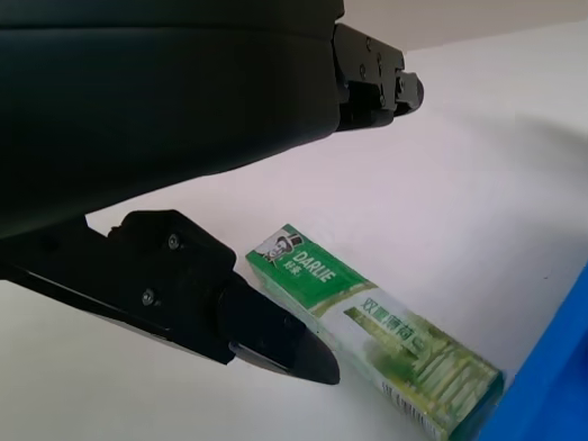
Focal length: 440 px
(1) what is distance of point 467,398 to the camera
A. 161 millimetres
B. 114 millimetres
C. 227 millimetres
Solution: A. 161 millimetres
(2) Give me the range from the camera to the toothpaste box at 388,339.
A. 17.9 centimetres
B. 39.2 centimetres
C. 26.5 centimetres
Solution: A. 17.9 centimetres
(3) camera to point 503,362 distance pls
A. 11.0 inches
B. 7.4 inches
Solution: B. 7.4 inches
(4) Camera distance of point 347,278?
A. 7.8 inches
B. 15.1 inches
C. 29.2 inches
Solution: A. 7.8 inches
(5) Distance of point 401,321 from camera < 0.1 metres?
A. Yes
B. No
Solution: B. No
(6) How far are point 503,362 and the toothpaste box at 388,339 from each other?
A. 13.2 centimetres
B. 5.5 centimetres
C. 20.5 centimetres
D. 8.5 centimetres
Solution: B. 5.5 centimetres
